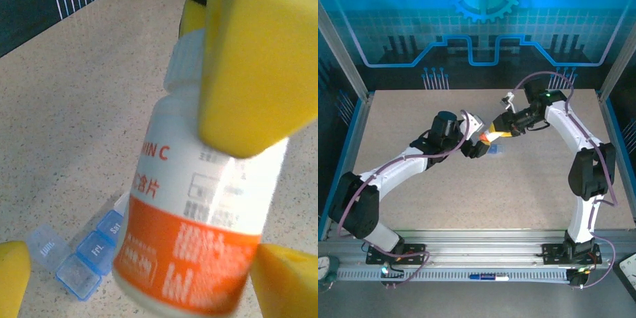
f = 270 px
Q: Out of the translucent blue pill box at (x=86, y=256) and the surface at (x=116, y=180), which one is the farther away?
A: the surface at (x=116, y=180)
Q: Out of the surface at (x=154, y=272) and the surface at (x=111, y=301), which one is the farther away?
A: the surface at (x=111, y=301)
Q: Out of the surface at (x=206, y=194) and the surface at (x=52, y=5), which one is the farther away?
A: the surface at (x=52, y=5)
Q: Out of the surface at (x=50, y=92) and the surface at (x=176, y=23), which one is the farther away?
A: the surface at (x=176, y=23)
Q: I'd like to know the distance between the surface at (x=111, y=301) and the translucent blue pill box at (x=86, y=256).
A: approximately 49 millimetres
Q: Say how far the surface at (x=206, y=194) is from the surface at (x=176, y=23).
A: approximately 543 millimetres
